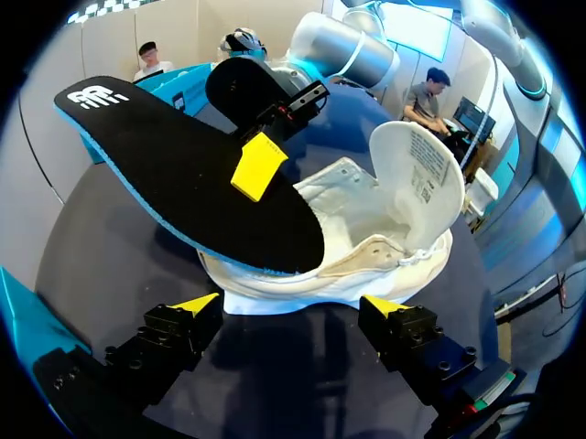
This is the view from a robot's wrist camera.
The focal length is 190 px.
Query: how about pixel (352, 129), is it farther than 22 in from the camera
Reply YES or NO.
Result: NO
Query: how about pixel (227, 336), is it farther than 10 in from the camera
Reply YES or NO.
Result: NO
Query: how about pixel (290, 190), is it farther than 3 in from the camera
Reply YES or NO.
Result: YES
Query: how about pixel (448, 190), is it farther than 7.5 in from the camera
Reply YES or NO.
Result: NO
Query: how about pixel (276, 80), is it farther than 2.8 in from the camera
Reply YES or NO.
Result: YES
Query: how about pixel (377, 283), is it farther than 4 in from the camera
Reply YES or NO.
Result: YES
